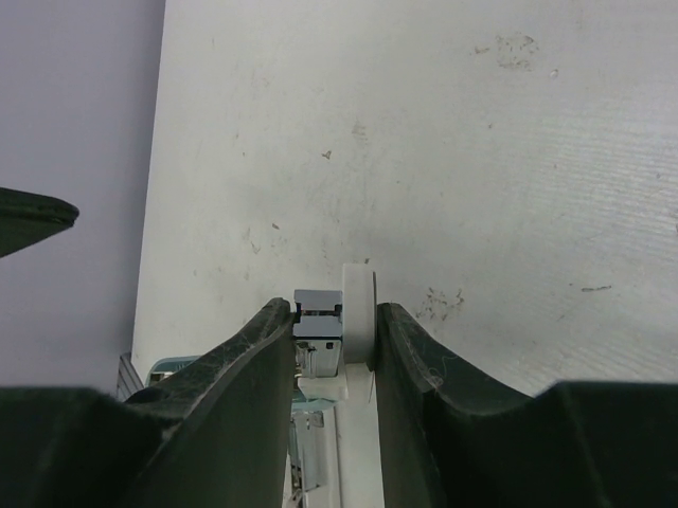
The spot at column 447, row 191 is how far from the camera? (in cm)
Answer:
About 27 cm
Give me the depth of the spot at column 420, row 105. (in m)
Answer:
About 0.28 m
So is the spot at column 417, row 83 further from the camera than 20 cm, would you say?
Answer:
Yes
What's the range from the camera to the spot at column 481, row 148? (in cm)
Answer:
About 25 cm
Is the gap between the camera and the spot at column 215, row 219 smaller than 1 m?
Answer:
Yes
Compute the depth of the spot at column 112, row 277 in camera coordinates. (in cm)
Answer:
About 77 cm
